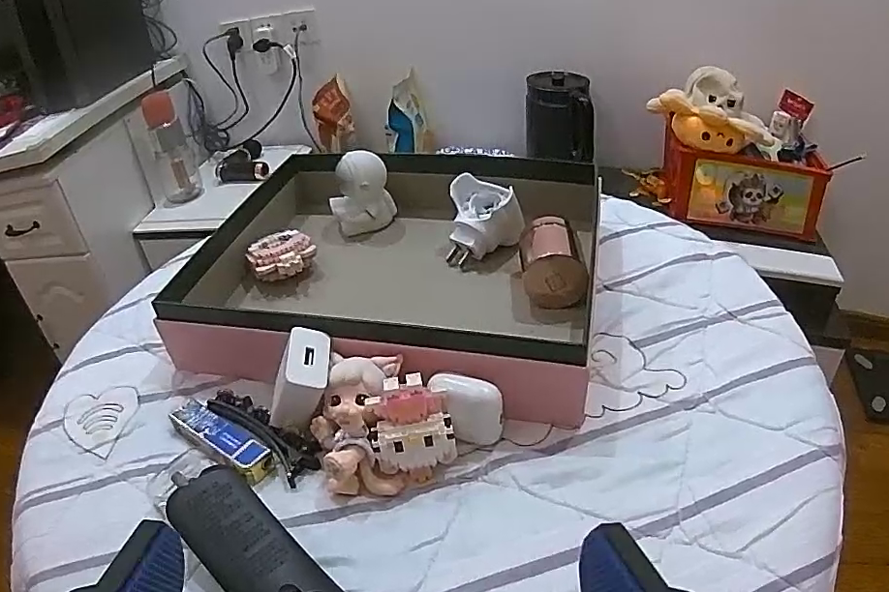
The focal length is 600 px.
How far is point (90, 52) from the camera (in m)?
1.057
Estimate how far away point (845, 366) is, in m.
1.203
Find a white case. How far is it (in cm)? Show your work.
Location: (473, 409)
Edges: (464, 375), (464, 441)
Span in pixels = 441 - 375 = 66 px
Real span ~ 3.7 cm
Depth = focal length * real span / span in pixels = 600 * 3.7 / 66 = 33.6 cm
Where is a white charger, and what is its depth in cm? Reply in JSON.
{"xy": [300, 375], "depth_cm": 32.2}
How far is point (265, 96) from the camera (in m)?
1.337
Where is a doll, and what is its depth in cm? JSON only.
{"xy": [353, 424], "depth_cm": 31.0}
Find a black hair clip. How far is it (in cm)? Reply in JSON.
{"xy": [266, 427], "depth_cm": 35.7}
